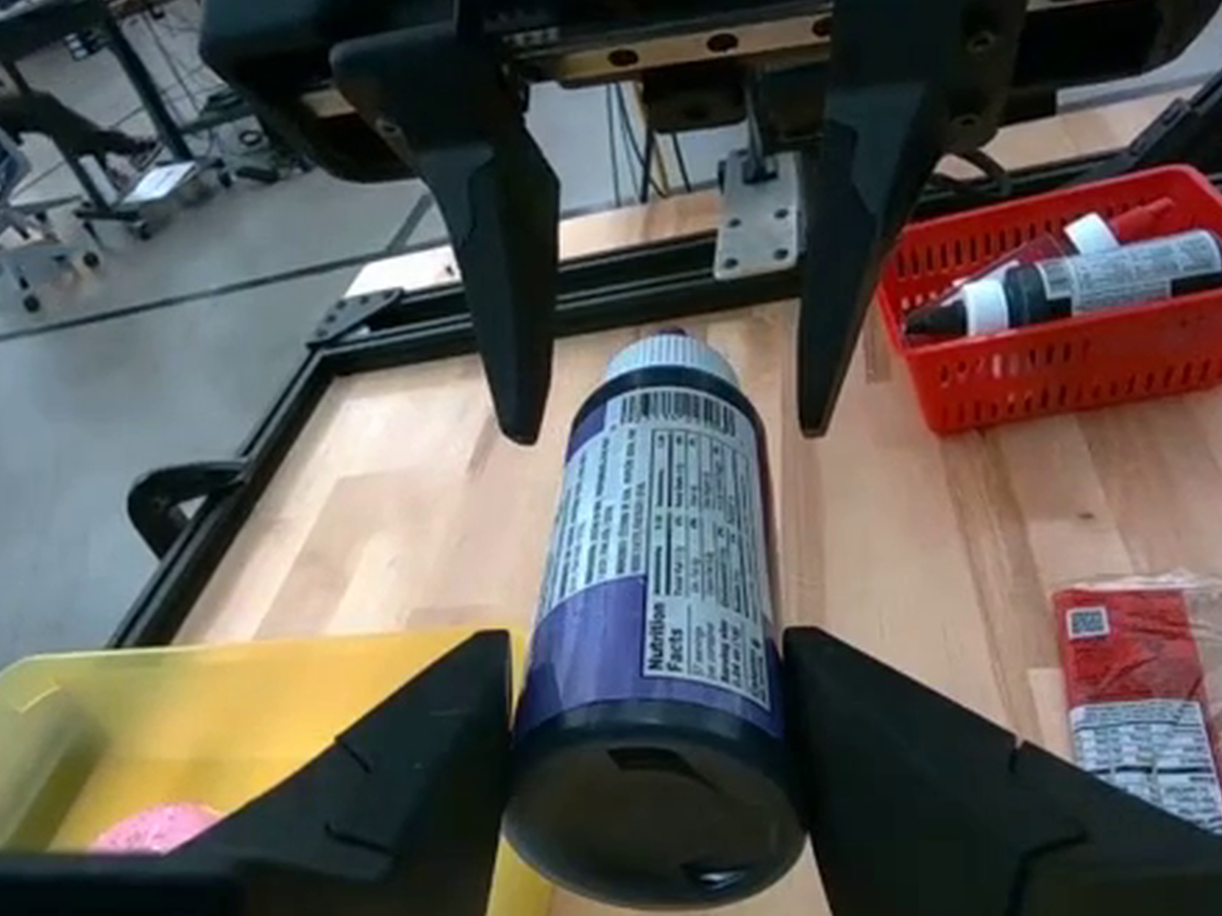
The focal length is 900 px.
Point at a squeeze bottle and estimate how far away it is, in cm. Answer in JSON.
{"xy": [652, 622], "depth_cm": 10.0}
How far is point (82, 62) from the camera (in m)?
4.75
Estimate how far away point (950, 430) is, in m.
0.41
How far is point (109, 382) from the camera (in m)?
3.16
